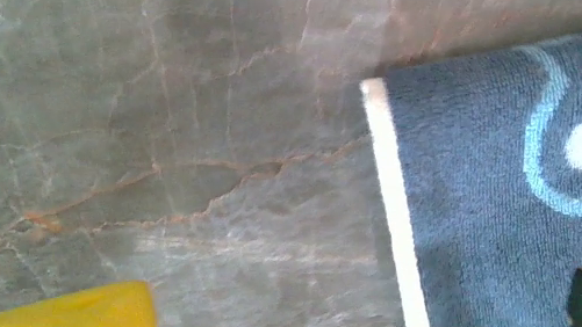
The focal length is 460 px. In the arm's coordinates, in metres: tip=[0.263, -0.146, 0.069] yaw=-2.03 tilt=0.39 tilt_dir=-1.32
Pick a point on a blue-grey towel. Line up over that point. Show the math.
Blue-grey towel: pixel (546, 159)
Going straight down, the gripper lands at: (306, 195)
Offset right in the image ≈ 0.072 m
Offset up in the image ≈ 0.011 m
Image right, in the arm's axes = (cos(yaw), sin(yaw)) = (cos(-2.03), sin(-2.03)) = (-0.443, -0.896)
Image up, in the arm's axes = (-sin(yaw), cos(yaw)) = (0.896, -0.443)
Move = offset right × image right + offset up × image up = 0.072 × (-0.443, -0.896) + 0.011 × (0.896, -0.443) = (-0.022, -0.069) m
Goal = tip + move = (0.263, -0.146) + (-0.022, -0.069) = (0.241, -0.215) m
Distance to move = √((-0.022)² + (-0.069)²) = 0.072 m
Lined up before the move (within 0.02 m)? 0.072 ≥ 0.02, so no
